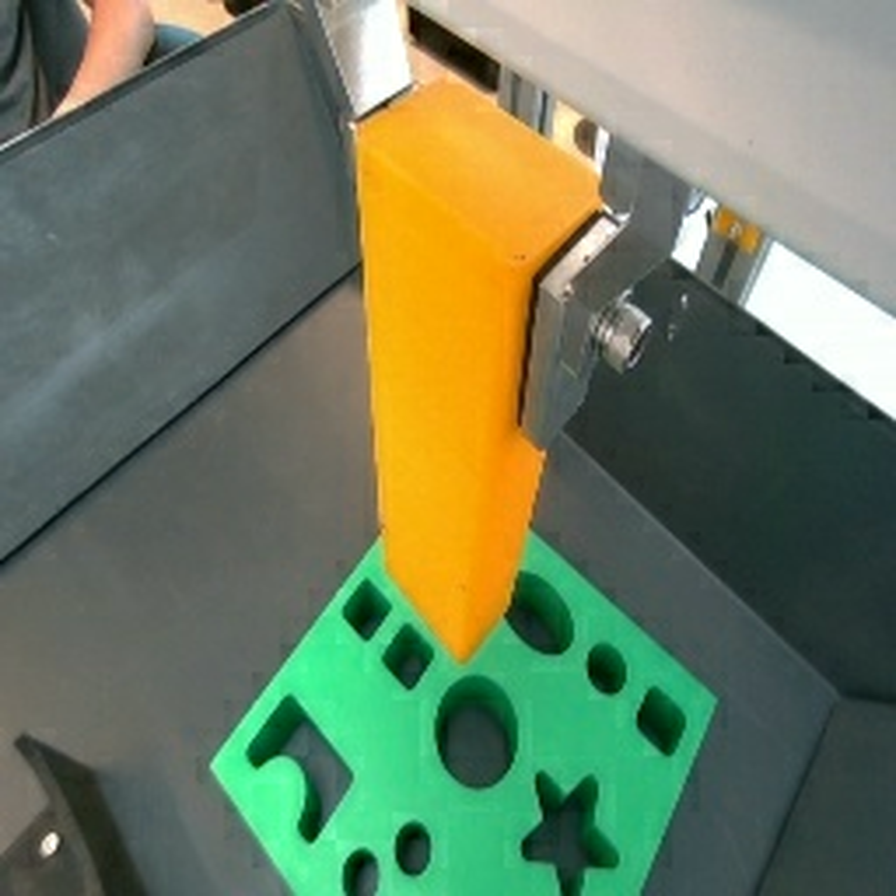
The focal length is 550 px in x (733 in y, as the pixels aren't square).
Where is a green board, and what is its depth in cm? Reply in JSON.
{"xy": [554, 761], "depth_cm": 33.5}
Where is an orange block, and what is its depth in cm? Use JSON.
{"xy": [463, 208], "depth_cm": 10.7}
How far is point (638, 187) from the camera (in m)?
0.096
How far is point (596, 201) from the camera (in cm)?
11.0
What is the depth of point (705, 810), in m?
0.365
